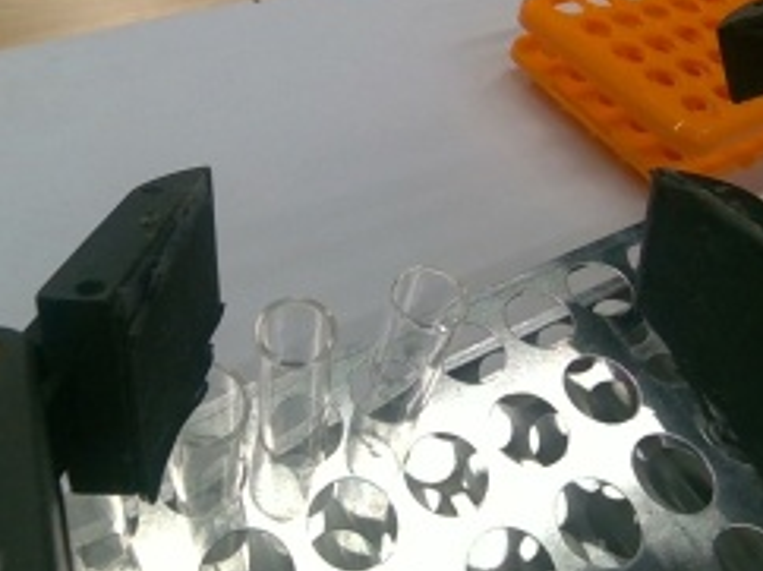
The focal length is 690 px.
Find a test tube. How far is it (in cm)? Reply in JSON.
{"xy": [395, 380], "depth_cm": 16.3}
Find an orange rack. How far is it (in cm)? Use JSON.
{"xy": [616, 55], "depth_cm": 33.3}
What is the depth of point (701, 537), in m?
0.14
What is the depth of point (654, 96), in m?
0.30
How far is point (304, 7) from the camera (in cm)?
41.7
